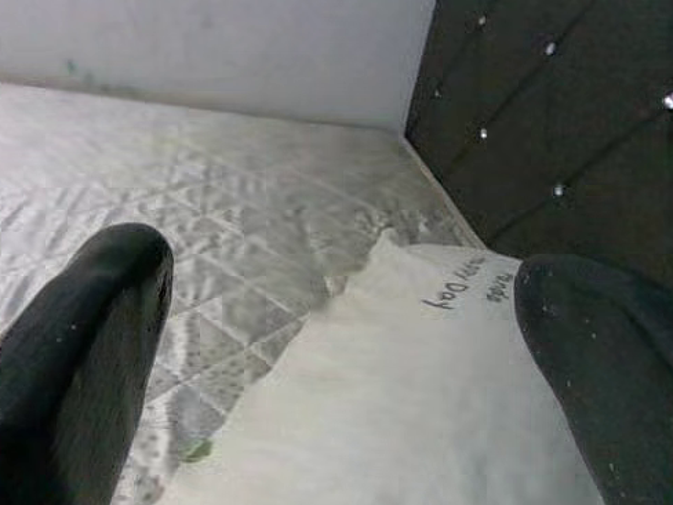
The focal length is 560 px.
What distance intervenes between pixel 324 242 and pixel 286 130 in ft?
1.665

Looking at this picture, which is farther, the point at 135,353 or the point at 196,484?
the point at 196,484

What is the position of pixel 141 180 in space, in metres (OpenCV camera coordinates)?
(-0.359, -0.133, 1.003)

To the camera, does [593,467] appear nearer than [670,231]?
Yes

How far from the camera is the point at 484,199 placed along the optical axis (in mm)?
1041

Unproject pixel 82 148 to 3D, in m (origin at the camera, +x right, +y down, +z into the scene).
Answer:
(-0.501, -0.205, 1.066)

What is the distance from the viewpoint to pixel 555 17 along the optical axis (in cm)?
86.9

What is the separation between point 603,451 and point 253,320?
0.674 metres

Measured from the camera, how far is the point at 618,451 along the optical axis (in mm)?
81

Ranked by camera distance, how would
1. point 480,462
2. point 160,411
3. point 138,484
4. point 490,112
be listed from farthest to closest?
1. point 490,112
2. point 160,411
3. point 138,484
4. point 480,462

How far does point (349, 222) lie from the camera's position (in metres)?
1.021

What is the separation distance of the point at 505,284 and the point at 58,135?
36.57 inches

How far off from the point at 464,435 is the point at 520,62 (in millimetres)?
739

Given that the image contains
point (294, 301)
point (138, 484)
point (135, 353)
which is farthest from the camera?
point (294, 301)

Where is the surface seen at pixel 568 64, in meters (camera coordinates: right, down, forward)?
(0.346, -0.281, 0.832)

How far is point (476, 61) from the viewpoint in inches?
43.65

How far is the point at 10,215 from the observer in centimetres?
82.7

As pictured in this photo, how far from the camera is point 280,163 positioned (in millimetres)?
1191

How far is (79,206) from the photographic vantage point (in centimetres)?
88.8

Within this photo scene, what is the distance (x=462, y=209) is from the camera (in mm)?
1122

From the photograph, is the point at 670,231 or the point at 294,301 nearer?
the point at 670,231

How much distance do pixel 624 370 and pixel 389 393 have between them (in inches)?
15.05

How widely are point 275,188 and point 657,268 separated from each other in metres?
0.666
